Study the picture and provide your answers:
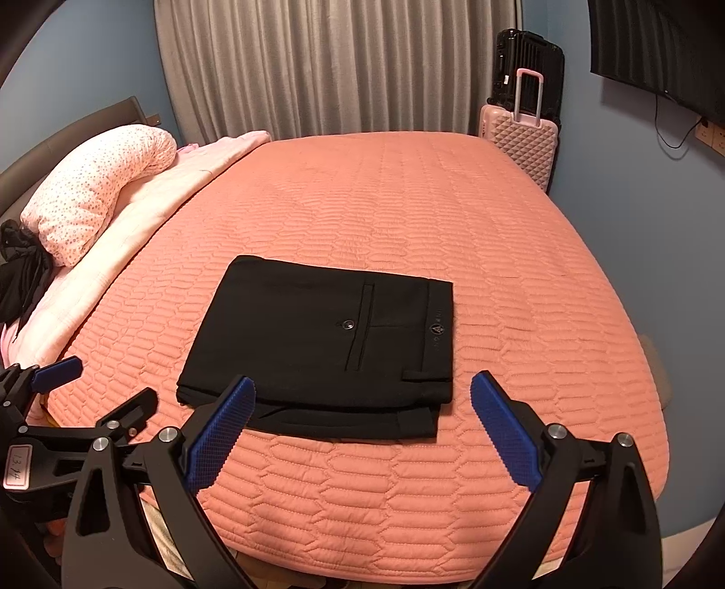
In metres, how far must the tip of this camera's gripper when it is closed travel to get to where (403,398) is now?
0.18

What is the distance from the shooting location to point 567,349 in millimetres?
346

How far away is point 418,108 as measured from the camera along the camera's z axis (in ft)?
5.09

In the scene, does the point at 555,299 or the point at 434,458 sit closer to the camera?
the point at 434,458

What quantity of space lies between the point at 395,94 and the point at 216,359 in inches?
74.32

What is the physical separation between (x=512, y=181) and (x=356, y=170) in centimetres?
52.4

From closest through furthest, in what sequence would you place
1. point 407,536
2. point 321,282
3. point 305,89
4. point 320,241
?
point 407,536, point 321,282, point 320,241, point 305,89

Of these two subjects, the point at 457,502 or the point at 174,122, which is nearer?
the point at 457,502

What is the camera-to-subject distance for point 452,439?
275 mm

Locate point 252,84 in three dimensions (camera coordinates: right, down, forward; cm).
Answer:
(-80.0, -151.3, 146.2)

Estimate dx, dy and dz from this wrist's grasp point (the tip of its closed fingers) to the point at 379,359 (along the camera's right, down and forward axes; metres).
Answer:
(0.016, 0.037, 0.187)

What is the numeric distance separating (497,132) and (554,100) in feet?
1.50

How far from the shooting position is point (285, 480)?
242 mm

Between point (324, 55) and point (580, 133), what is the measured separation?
158.3 centimetres

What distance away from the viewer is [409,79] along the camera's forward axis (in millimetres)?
1398

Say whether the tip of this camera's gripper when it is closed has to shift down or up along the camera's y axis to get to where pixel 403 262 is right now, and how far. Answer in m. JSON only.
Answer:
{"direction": "up", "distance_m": 0.098}

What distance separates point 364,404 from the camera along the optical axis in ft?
0.92

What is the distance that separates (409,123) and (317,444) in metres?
1.94

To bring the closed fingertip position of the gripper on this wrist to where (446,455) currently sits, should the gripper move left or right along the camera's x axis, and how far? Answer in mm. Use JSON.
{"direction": "right", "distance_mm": 89}

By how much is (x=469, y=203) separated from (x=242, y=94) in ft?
6.16

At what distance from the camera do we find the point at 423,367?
0.30m

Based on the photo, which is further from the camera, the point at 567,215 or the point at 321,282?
the point at 567,215

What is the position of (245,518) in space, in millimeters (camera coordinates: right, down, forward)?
(-125, 235, 208)

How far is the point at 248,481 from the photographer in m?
0.24

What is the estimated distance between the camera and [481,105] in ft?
4.64

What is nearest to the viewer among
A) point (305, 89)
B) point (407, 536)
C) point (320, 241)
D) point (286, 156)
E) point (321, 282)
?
point (407, 536)

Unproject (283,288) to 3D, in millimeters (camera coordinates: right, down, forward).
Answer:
(-120, -11, 405)
